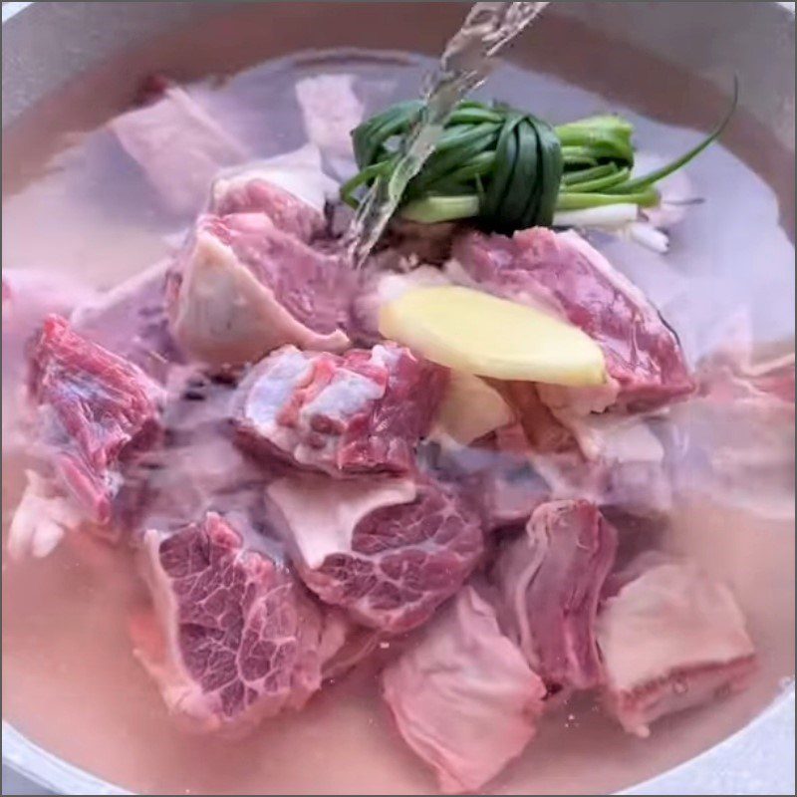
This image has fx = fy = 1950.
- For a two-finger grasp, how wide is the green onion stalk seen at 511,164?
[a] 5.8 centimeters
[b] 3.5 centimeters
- b
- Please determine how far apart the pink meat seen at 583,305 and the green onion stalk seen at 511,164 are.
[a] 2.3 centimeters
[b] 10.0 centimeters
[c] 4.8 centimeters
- c
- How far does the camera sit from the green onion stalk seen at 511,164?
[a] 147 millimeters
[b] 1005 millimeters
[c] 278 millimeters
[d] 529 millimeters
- d
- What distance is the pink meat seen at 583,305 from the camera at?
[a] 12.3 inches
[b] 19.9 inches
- b
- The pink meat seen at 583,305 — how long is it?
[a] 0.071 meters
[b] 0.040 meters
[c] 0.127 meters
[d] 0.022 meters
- a
